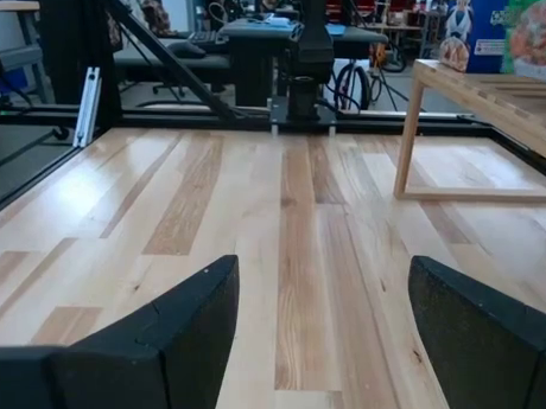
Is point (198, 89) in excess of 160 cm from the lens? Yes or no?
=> No
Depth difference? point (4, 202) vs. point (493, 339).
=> ~42.1 cm
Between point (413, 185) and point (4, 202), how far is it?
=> ~53.5 cm
